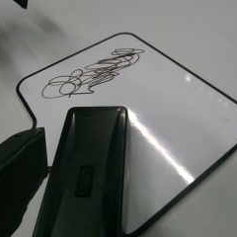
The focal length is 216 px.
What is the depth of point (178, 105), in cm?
20.4
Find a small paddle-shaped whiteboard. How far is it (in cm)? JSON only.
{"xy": [180, 99], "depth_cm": 20.8}
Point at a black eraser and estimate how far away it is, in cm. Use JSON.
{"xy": [88, 168], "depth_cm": 13.9}
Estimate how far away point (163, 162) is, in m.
0.17
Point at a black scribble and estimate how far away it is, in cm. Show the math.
Position in the image: (88, 74)
Edges: (47, 97), (141, 54)
Size in pixels = sqrt((141 - 47)^2 + (97 - 54)^2) = 103 px
Real size ≈ 11.9 cm
Depth = focal length * real size / size in pixels = 216 * 11.9 / 103 = 25.0 cm
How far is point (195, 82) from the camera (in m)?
0.22
